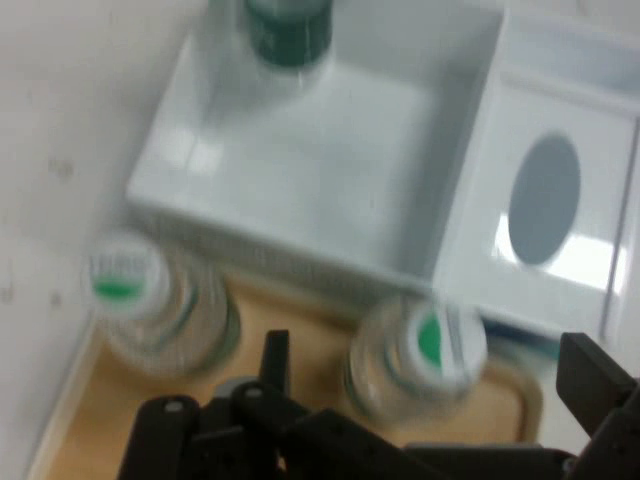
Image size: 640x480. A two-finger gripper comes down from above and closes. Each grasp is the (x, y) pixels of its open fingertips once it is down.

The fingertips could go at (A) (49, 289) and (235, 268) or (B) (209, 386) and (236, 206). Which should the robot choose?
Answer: A

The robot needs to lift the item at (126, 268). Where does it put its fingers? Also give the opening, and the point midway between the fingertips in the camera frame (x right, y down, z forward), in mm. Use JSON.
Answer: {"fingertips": [[114, 363], [196, 240]], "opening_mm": 62, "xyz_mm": [-71, 26, 263]}

